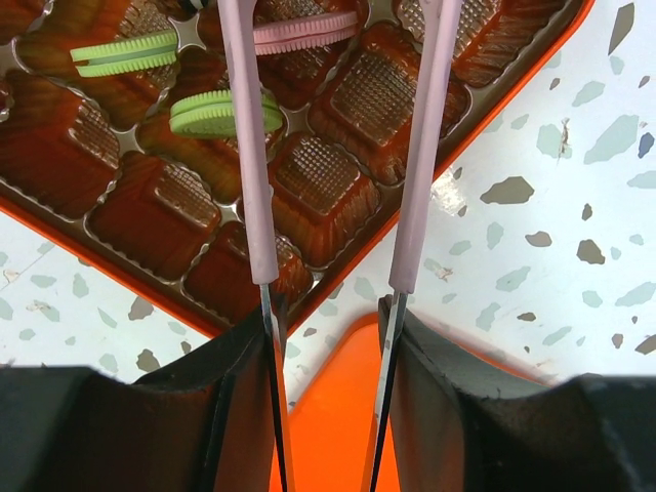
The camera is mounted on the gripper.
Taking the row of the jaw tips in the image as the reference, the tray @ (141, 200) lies above it.
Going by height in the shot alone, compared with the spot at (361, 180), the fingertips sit lower.
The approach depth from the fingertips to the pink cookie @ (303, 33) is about 2.0 inches.
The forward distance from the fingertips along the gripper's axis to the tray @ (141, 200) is 2.2 inches.
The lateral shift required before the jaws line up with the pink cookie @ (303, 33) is 0.3 inches left.
